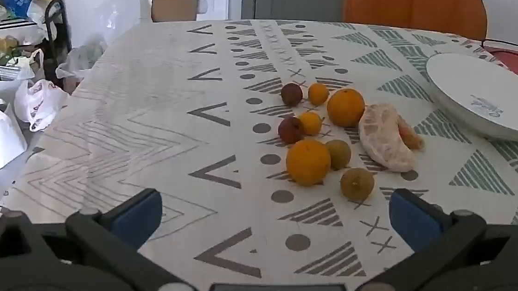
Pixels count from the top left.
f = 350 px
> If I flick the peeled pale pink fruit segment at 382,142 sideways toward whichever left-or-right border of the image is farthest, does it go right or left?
left
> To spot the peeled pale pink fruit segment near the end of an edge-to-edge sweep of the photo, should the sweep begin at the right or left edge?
left
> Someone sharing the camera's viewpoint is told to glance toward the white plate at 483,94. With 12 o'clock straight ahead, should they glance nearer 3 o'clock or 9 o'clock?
3 o'clock
